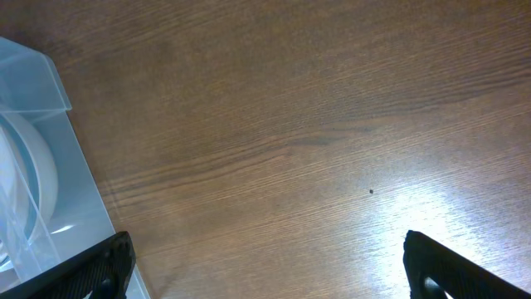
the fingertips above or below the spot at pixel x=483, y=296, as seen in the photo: above
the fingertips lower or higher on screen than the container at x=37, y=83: lower
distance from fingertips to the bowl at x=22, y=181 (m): 0.262
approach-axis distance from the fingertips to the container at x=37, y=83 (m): 0.241
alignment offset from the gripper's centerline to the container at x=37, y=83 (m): left: 0.265, then up: 0.011
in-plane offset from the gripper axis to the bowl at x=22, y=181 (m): left: 0.219, then down: 0.056
